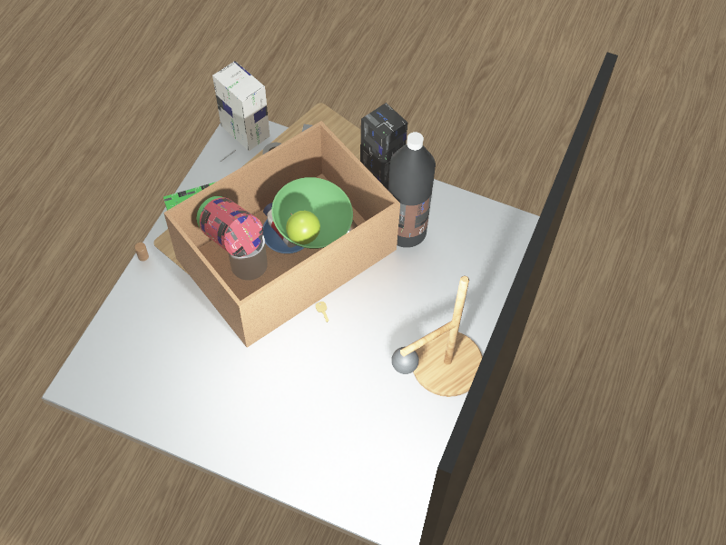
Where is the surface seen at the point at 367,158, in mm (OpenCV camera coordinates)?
(9, -240, 2074)

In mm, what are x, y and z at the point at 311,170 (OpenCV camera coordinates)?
(-111, -221, 2127)

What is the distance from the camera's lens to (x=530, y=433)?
2.626 m

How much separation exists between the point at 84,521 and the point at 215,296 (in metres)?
0.906

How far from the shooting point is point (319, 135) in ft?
6.722

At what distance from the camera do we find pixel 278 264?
2.043 metres

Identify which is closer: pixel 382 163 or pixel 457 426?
pixel 457 426

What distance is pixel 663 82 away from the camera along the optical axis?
10.737 feet

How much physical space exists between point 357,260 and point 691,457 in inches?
46.97

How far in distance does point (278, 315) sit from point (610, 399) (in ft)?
3.795

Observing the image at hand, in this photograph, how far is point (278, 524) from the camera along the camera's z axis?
2.489 metres

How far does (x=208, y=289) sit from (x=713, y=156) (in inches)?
74.07

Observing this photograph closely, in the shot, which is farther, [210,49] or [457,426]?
[210,49]

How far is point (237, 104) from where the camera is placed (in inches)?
81.98

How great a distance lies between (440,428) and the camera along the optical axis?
6.131 ft

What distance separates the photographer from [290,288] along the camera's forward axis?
1.883m

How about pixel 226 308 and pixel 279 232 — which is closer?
pixel 226 308

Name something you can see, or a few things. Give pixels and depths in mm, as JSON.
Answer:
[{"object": "bottle", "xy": [412, 189], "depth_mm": 1896}, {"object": "jar", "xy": [230, 225], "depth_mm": 1852}]
